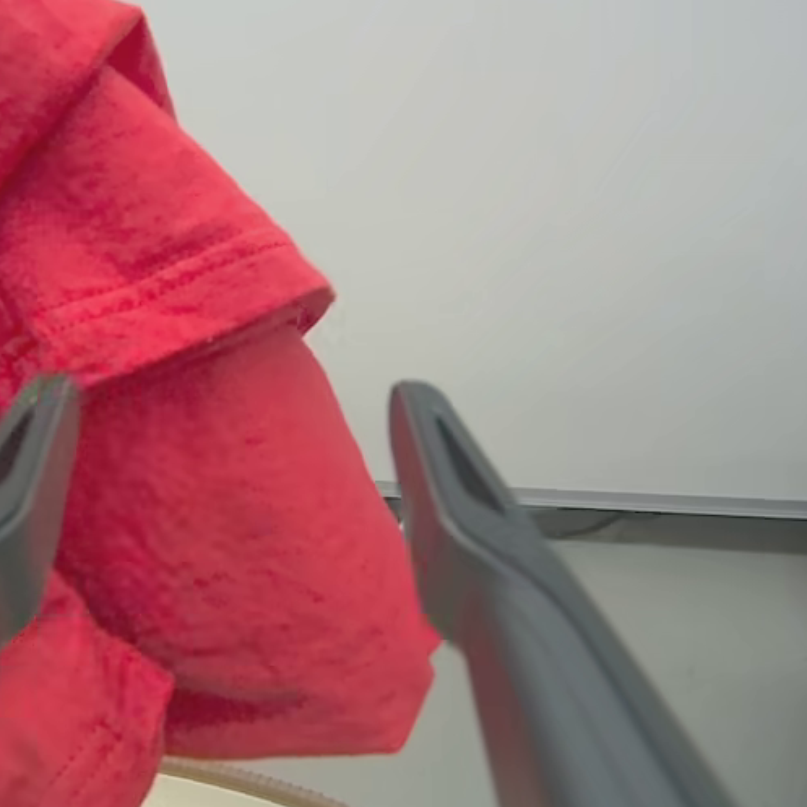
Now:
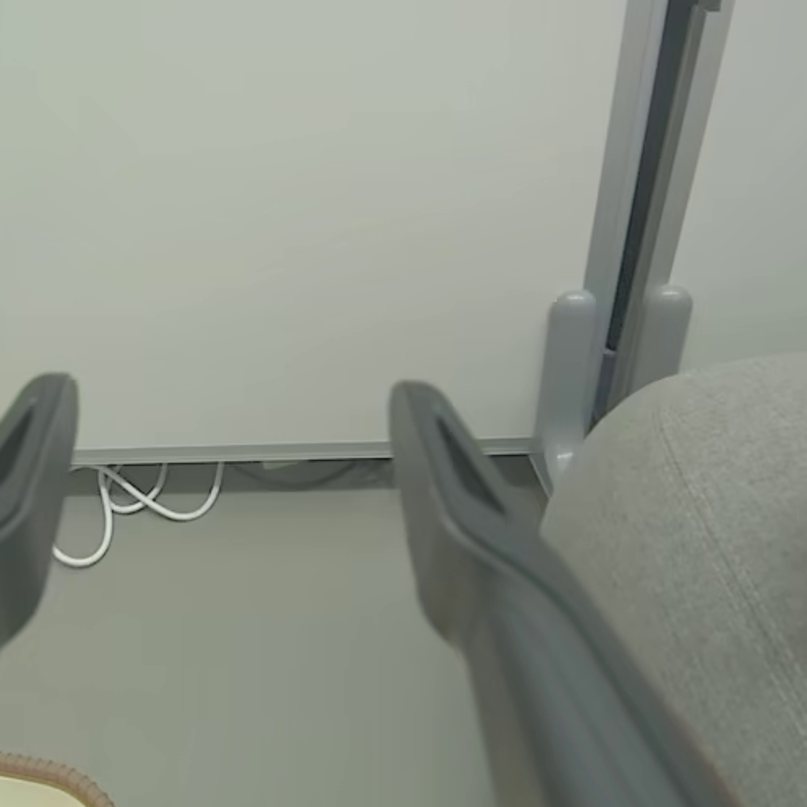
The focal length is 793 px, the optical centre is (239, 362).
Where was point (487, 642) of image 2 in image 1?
on the gripper
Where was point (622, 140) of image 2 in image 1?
out of view
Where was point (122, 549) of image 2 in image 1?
hidden
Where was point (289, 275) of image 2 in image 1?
[568, 310]
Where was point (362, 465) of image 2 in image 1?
[625, 518]
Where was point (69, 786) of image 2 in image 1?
out of view
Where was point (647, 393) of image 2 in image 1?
out of view
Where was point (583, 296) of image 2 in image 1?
out of view
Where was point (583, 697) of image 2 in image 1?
on the gripper
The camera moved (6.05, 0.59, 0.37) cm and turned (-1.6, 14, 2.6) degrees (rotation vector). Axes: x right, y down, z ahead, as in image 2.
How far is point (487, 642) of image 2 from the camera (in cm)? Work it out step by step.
Match in image 1: it moves with the camera, so can't triangulate
Estimated depth ≈ 7.4 cm
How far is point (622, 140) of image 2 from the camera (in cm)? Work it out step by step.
Match in image 1: out of view, so can't triangulate
Estimated depth ≈ 62.3 cm
